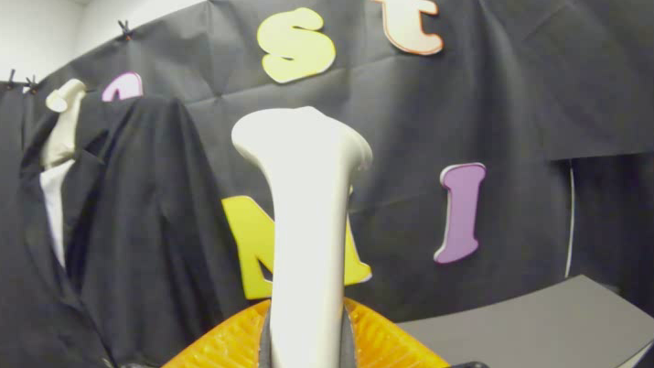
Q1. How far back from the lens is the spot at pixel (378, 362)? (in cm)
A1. The depth is 8.4 centimetres.

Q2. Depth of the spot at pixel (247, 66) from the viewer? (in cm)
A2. Roughly 70.6 centimetres.

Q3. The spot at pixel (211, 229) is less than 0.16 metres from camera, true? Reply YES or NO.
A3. NO

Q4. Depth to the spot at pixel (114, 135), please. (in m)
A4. 0.292 metres.

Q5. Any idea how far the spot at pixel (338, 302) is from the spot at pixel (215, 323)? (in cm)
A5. 24.5 centimetres

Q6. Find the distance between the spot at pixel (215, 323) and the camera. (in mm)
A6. That's 284 millimetres.

